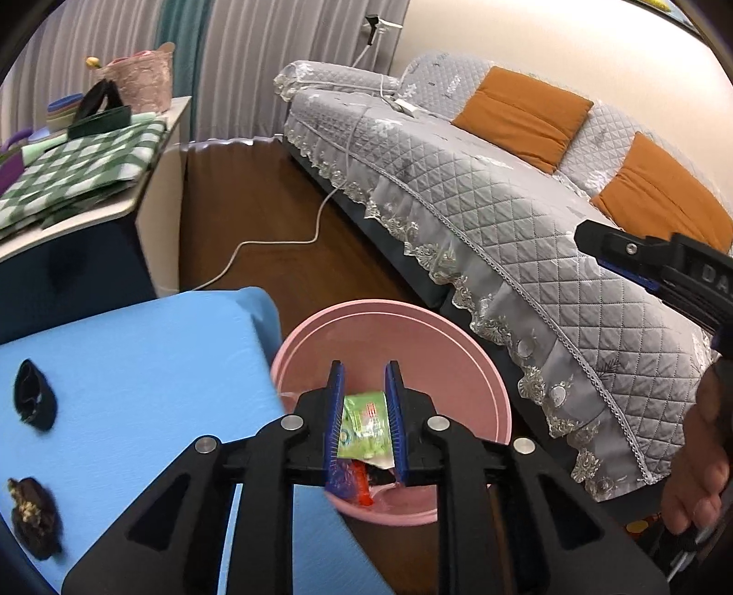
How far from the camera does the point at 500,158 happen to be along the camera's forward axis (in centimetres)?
63.0

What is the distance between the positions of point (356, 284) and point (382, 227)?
0.561ft

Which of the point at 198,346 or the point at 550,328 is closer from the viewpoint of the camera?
the point at 198,346

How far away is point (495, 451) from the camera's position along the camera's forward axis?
68 mm

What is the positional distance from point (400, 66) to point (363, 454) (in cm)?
230.8

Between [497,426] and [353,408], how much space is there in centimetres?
20.3

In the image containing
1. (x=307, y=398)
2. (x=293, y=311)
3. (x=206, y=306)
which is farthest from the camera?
(x=293, y=311)

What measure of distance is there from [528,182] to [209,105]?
188.5 cm

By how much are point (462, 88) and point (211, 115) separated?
1.542 meters

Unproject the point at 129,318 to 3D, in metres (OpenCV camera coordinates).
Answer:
(-0.216, 0.019, 0.191)

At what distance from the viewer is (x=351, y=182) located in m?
0.832

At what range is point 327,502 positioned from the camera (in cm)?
14.4

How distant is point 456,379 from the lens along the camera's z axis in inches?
13.30

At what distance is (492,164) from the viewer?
0.504 metres

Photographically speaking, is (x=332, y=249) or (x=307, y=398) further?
(x=332, y=249)

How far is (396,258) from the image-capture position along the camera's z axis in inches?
29.17

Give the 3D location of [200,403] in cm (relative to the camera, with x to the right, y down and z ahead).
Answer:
(-11.9, 7.6, 16.8)

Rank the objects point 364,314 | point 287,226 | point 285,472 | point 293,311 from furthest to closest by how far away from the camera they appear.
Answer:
1. point 287,226
2. point 293,311
3. point 364,314
4. point 285,472

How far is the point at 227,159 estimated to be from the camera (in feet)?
4.306

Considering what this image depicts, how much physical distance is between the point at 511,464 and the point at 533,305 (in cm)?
43.9

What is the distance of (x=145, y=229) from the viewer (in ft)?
0.661

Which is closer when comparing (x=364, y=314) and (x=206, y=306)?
(x=206, y=306)

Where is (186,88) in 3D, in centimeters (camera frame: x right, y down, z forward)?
(-110.9, -128.8, 110.9)
